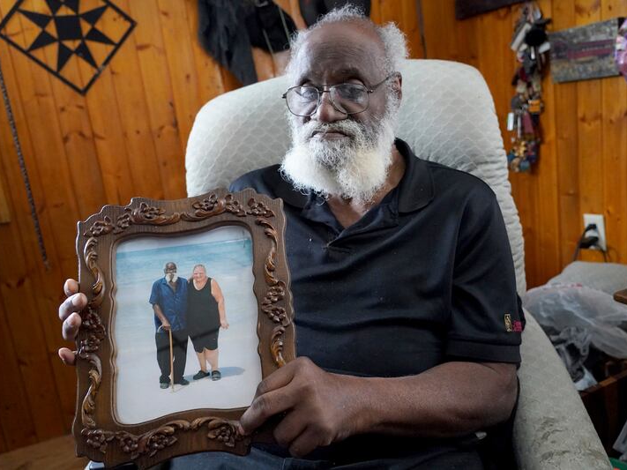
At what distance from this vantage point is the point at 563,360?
4.92ft

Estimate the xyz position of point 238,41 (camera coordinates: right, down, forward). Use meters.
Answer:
(-0.31, -0.81, 2.20)

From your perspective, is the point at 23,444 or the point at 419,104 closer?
the point at 419,104

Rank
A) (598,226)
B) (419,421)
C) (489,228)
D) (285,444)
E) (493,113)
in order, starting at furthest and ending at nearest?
(598,226)
(493,113)
(489,228)
(419,421)
(285,444)

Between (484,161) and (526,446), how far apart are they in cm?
68

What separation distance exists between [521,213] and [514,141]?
1.07 feet

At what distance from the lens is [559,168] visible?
82.7 inches

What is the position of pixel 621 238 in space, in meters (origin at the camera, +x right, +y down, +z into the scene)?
(1.14, 0.01, 1.90)

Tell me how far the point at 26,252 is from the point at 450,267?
1.76m

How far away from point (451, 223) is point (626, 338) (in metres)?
0.86

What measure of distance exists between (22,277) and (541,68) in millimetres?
2217

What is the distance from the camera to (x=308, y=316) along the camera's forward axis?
3.32 ft

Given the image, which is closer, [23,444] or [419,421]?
[419,421]

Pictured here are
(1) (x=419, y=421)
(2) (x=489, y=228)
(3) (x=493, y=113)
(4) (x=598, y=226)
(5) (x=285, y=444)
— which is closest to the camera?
(5) (x=285, y=444)

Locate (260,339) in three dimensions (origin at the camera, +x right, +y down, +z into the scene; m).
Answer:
(-0.07, 0.15, 0.73)

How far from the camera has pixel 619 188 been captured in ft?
6.13

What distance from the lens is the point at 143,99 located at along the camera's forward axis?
2.17 metres

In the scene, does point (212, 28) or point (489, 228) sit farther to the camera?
point (212, 28)

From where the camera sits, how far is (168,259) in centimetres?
78

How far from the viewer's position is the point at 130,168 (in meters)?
2.18

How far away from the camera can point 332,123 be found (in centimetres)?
109

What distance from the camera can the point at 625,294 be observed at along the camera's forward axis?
3.94ft

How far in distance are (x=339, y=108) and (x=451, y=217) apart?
32 cm
